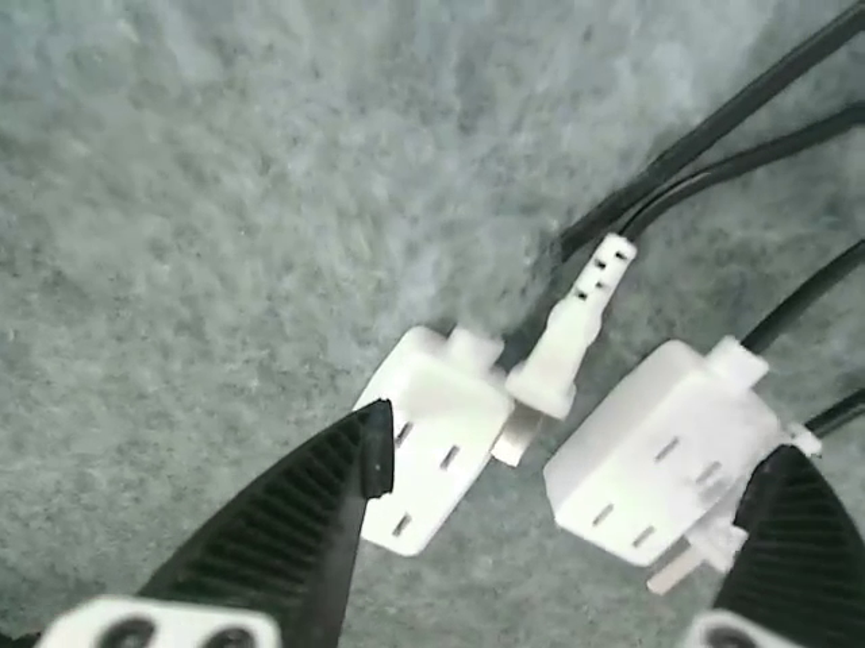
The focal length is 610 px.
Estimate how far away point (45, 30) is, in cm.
11.5
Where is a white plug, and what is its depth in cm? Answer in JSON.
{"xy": [538, 384], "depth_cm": 12.9}
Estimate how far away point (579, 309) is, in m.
0.127
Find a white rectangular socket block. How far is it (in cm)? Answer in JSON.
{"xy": [449, 397], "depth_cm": 13.2}
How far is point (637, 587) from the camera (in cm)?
17.8
